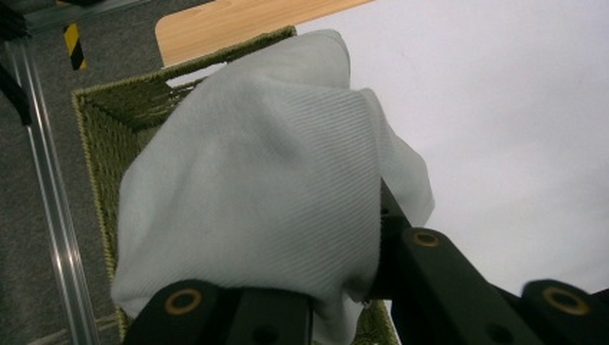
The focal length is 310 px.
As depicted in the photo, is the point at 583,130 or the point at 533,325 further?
the point at 583,130

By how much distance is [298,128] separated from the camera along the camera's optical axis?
0.071m

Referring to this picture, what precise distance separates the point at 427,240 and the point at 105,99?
1.338ft

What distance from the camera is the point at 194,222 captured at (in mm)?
74

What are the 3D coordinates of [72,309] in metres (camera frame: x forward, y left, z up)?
(1.066, 0.801, -0.472)

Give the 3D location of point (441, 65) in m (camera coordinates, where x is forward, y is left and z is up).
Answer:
(0.461, -0.204, 0.160)

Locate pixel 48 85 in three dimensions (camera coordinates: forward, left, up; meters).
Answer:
(1.182, 0.981, 0.333)

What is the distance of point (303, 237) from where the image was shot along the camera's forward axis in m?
0.065

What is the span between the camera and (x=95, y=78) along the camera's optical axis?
1.181 metres

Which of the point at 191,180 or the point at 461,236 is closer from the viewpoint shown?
the point at 191,180

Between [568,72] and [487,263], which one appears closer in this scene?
[487,263]

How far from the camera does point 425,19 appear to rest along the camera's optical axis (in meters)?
0.471

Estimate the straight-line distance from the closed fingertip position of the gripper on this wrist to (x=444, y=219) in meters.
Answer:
0.373

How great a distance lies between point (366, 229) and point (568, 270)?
508mm

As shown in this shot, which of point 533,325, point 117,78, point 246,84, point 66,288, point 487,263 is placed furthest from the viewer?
point 117,78

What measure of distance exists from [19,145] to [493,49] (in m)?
1.516

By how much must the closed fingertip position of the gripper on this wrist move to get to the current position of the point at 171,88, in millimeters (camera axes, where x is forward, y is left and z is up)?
(274, 176, 113)

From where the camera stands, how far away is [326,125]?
2.82 inches

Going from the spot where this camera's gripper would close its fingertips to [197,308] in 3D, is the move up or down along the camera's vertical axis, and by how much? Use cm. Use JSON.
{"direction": "down", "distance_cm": 1.8}

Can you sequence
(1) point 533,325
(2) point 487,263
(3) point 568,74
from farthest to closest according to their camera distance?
(3) point 568,74 > (2) point 487,263 > (1) point 533,325

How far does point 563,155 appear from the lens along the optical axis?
44.1 centimetres

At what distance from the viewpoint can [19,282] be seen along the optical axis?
1100 millimetres

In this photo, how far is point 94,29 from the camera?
47.49 inches

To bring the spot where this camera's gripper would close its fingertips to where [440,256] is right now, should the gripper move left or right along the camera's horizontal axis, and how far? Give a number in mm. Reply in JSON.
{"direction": "right", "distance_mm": 21}

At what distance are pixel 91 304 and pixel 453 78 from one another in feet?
4.236
